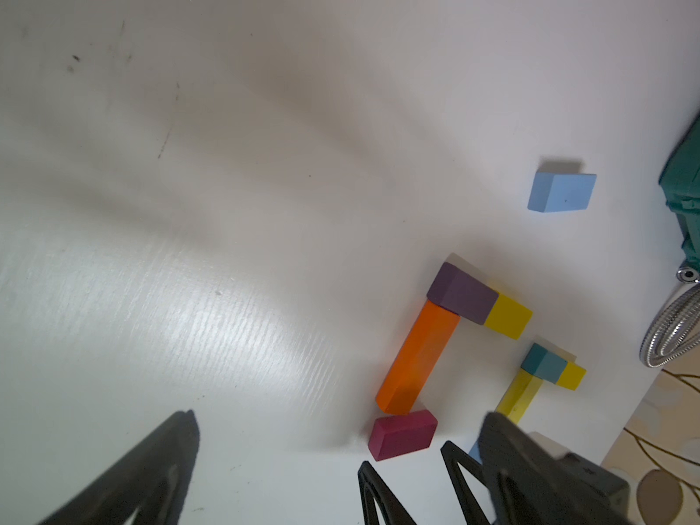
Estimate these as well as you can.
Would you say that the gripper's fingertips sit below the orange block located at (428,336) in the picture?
Yes.
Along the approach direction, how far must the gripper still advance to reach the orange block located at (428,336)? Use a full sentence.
The fingertips would draw even with the orange block located at (428,336) after a forward move of 11.2 centimetres.
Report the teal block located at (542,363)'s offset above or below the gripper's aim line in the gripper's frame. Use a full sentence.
The up/down move of the end effector in its own frame that lines it up with the teal block located at (542,363) is 14.4 centimetres down.
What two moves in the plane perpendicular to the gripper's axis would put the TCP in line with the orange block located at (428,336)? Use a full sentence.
To center the orange block located at (428,336) on the tool axis, the gripper moves 6.8 centimetres to the right and 6.0 centimetres down.
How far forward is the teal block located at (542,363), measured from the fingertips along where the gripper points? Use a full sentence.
The approach-axis offset between the TCP and the teal block located at (542,363) is 17.0 centimetres.
